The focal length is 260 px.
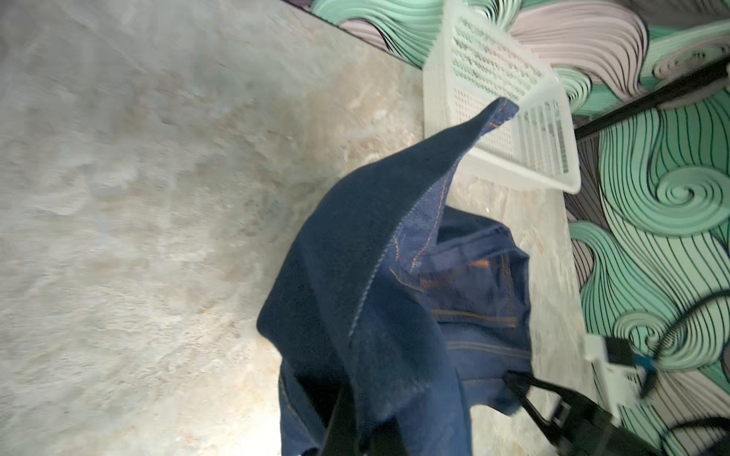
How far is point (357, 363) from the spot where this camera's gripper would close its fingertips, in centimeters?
2.3

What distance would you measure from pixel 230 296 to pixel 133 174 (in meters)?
0.154

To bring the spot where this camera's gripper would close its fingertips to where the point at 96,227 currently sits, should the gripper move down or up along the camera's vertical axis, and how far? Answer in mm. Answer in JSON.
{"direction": "up", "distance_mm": 55}

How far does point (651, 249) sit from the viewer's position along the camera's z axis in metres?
0.590

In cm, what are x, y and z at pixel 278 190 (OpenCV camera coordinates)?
(-10.6, -5.0, 33.0)

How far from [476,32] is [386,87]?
19.9 centimetres

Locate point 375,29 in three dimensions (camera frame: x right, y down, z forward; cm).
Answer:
(2.8, -34.5, 46.4)

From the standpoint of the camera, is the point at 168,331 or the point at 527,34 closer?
the point at 168,331

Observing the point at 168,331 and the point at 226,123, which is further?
the point at 226,123

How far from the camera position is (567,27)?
479 mm

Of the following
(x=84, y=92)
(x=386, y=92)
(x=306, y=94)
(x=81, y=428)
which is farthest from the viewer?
(x=386, y=92)

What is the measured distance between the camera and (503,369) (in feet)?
1.304

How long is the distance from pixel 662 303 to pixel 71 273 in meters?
1.004

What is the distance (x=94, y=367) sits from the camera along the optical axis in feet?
0.746

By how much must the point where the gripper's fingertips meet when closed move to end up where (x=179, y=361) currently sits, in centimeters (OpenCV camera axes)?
(-18.1, 7.1, 15.9)

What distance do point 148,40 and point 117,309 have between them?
0.281m

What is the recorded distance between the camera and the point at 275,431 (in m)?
0.281

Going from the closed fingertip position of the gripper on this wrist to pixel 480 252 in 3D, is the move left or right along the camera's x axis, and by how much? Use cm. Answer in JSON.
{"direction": "right", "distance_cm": 21.0}

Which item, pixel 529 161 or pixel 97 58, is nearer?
pixel 97 58

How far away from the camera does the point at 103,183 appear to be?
25.3 centimetres

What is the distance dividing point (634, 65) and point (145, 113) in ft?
2.959

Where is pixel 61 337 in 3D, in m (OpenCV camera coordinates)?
(-0.261, 0.086, 0.222)

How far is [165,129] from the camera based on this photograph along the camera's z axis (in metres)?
0.286

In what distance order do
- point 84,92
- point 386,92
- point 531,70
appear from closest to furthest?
point 84,92 → point 386,92 → point 531,70

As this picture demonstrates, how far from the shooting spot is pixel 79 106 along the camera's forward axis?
0.255 m

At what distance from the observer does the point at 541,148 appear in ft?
1.815

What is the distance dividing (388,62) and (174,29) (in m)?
0.320
